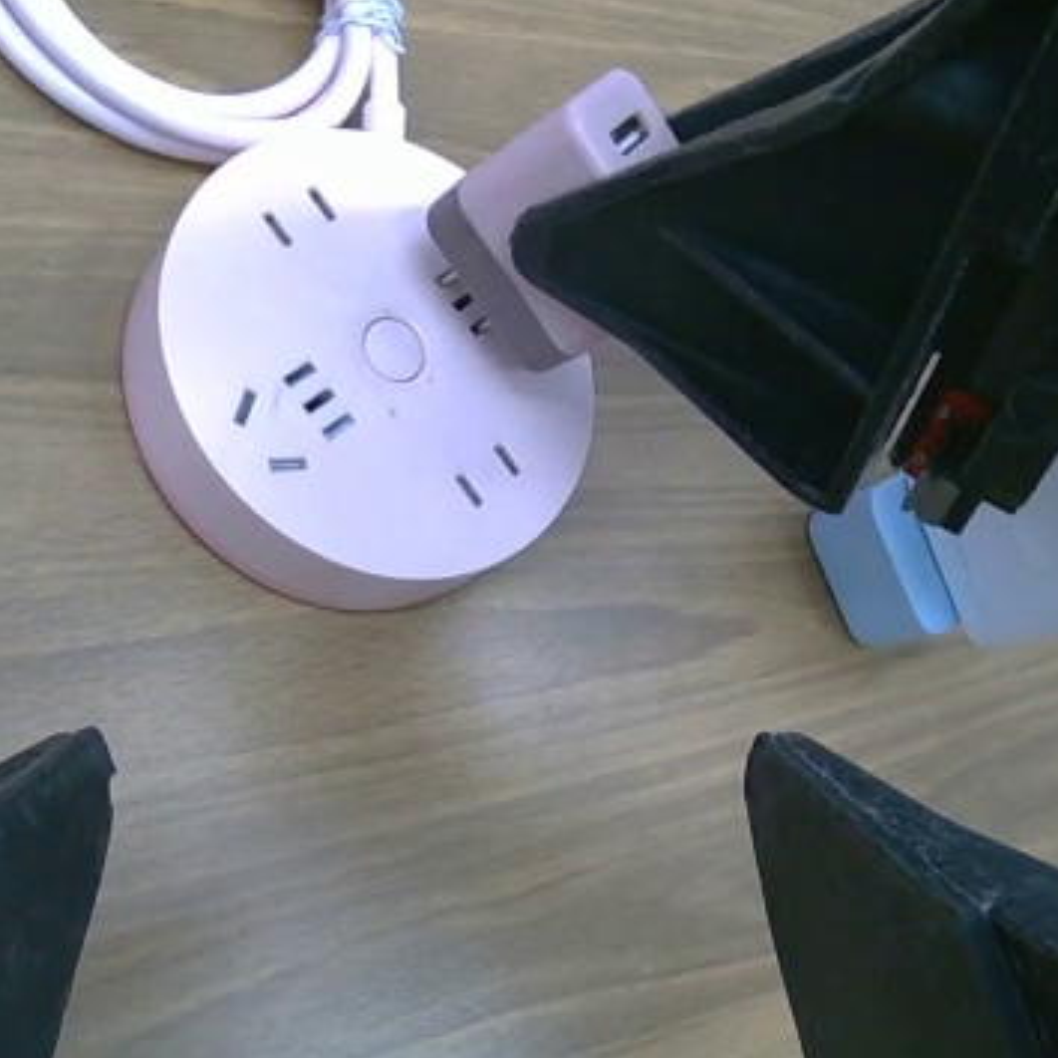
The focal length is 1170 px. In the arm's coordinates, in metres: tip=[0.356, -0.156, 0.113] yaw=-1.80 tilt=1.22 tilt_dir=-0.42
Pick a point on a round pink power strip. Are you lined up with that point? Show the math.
Round pink power strip: at (342, 431)
Spot straight below the gripper: (210, 831)
Gap right in the image ≈ 0.013 m
Gap up in the image ≈ 0.077 m
Image right, in the arm's axes = (cos(yaw), sin(yaw)) = (cos(-1.80), sin(-1.80)) = (-0.227, -0.974)
Image up, in the arm's axes = (-sin(yaw), cos(yaw)) = (0.974, -0.227)
Move = gap right × image right + gap up × image up = 0.013 × (-0.227, -0.974) + 0.077 × (0.974, -0.227) = (0.072, -0.030) m
Target = tip + move = (0.356, -0.156) + (0.072, -0.030) = (0.428, -0.186) m
Distance to move = √(0.072² + (-0.030)²) = 0.078 m
Lined up (within 0.02 m)? 0.078 ≥ 0.02, so no
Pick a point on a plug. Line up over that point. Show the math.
Plug: at (608, 130)
Spot straight below the gripper: (210, 831)
Gap right in the image ≈ 0.038 m
Gap up in the image ≈ 0.116 m
Image right, in the arm's axes = (cos(yaw), sin(yaw)) = (cos(-1.80), sin(-1.80)) = (-0.227, -0.974)
Image up, in the arm's axes = (-sin(yaw), cos(yaw)) = (0.974, -0.227)
Move = gap right × image right + gap up × image up = 0.038 × (-0.227, -0.974) + 0.116 × (0.974, -0.227) = (0.104, -0.063) m
Target = tip + move = (0.356, -0.156) + (0.104, -0.063) = (0.460, -0.219) m
Distance to move = √(0.104² + (-0.063)²) = 0.122 m
Lined up to begin with (within 0.02 m)? 0.122 ≥ 0.02, so no
